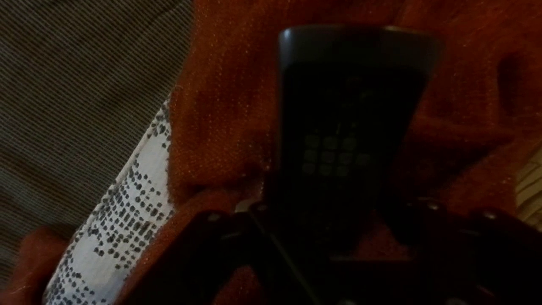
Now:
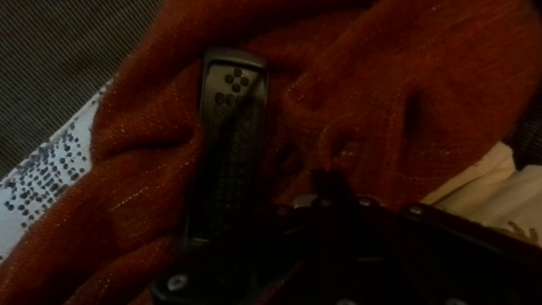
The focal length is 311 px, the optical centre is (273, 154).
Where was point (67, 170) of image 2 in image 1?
[145, 208]
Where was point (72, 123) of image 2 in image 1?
[134, 161]
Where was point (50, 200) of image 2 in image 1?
[136, 238]
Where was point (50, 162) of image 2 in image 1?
[126, 203]
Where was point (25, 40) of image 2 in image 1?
[60, 87]
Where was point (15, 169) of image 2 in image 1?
[91, 215]
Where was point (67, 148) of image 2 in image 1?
[139, 186]
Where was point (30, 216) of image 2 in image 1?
[121, 257]
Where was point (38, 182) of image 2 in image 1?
[120, 224]
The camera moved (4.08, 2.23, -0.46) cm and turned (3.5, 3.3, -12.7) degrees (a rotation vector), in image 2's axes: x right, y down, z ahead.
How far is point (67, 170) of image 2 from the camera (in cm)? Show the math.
Same point in image 1: (145, 208)
Lens distortion: small
With the camera's turn undone = (145, 208) rotated by (-3.5, -3.3, 12.7) degrees = (111, 197)
Shift in x = 111 − 67 = 44 px
Pixels from centre = 111 − 273 = -162 px
Depth = (focal length × move right − pixels from centre × move ahead) ÷ shift = (311 × 4.08 − (-162) × (-0.46)) ÷ 44 = (1268.88 − 74.52) ÷ 44 = 1194.36 ÷ 44 = 27.1 cm
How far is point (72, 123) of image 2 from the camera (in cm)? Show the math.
Same point in image 1: (134, 161)
Lens distortion: small
With the camera's turn undone = (134, 161) rotated by (-3.5, -3.3, 12.7) degrees = (112, 147)
Shift in x = 112 − 72 = 40 px
Pixels from centre = 112 − 273 = -161 px
Depth = (focal length × move right − pixels from centre × move ahead) ÷ shift = (311 × 4.08 − (-161) × (-0.46)) ÷ 40 = (1268.88 − 74.06) ÷ 40 = 1194.82 ÷ 40 = 29.9 cm
